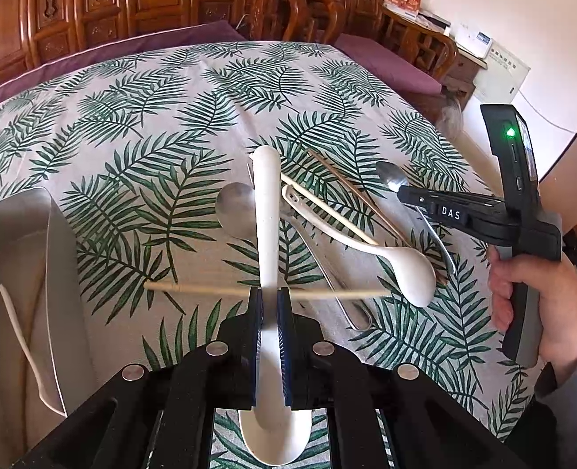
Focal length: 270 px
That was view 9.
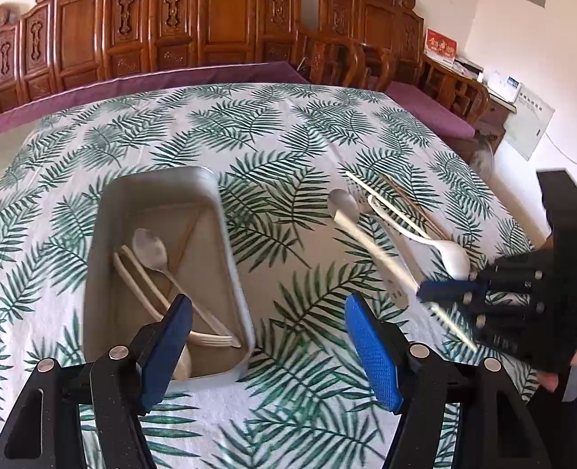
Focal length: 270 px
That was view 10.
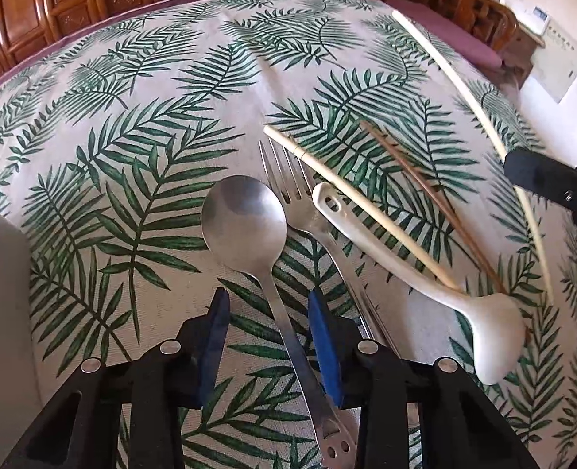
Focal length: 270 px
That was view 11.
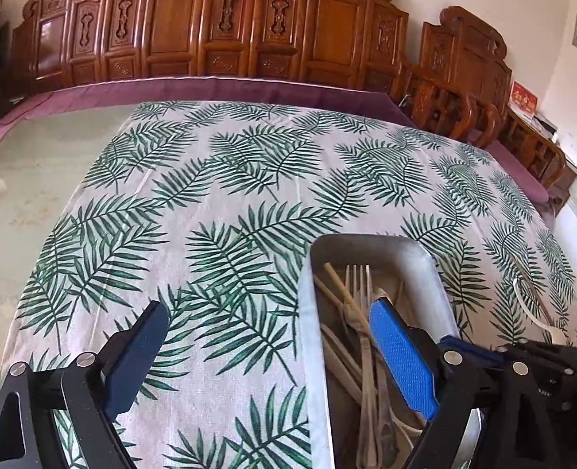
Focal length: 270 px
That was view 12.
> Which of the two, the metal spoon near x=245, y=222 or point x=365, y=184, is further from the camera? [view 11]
Point x=365, y=184, it's more distant.
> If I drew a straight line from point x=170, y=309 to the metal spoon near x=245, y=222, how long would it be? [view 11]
Looks like 5.9 cm.
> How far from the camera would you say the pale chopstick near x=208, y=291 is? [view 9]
19.1 cm from the camera.
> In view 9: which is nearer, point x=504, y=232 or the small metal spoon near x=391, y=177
The nearer one is point x=504, y=232.
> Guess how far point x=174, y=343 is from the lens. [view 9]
It's 16.5 cm away.
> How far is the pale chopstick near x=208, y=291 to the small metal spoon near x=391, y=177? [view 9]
Around 22.8 cm.
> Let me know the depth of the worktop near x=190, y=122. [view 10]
It's roughly 43.1 cm from the lens.
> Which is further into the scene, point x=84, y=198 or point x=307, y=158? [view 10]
point x=307, y=158
